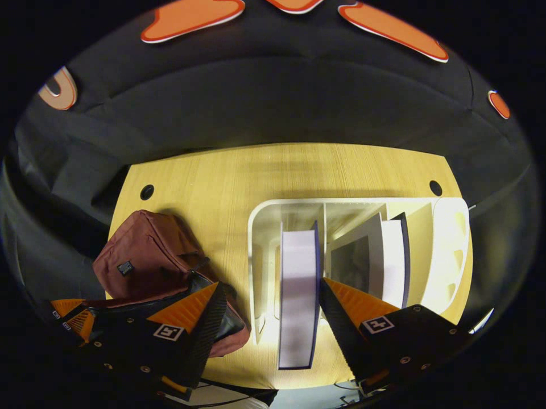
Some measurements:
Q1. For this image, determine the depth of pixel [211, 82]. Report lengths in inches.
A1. approximately 7.7 inches

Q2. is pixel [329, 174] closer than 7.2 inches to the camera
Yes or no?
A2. no

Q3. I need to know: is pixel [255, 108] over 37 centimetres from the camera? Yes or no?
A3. no

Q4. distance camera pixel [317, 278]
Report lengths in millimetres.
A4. approximately 132 millimetres

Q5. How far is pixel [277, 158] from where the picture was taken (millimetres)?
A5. approximately 438 millimetres

